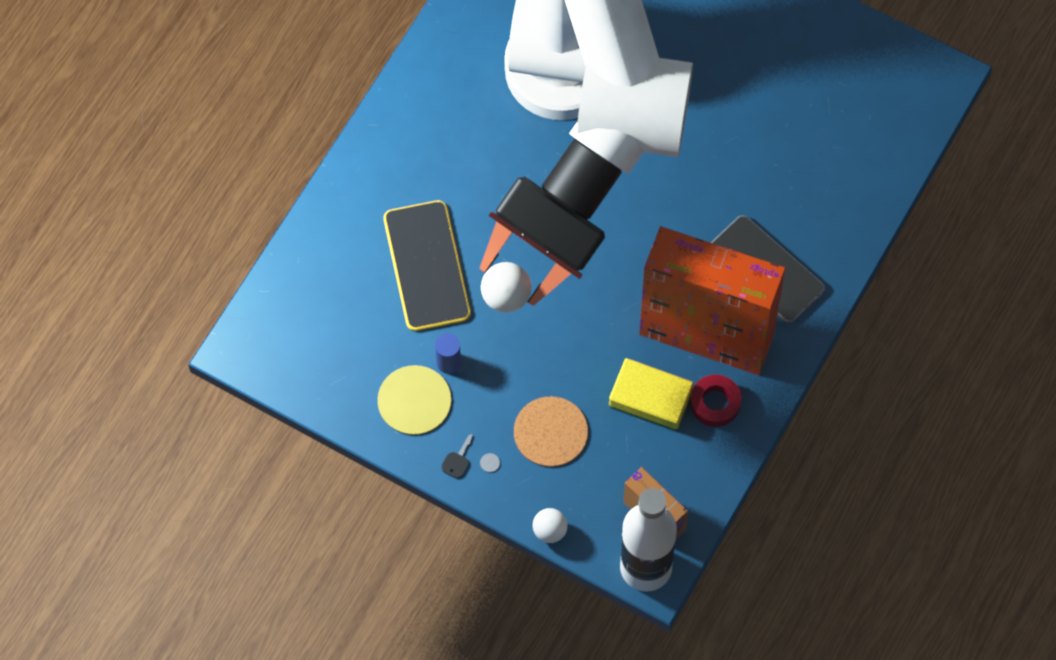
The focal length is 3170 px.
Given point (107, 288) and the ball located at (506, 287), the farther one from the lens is point (107, 288).
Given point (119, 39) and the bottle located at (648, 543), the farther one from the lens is point (119, 39).
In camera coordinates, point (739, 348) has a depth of 3.71m.
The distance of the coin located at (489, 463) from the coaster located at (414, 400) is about 0.12m.
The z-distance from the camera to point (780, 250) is 3.82m.
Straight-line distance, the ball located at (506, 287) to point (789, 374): 0.41m.
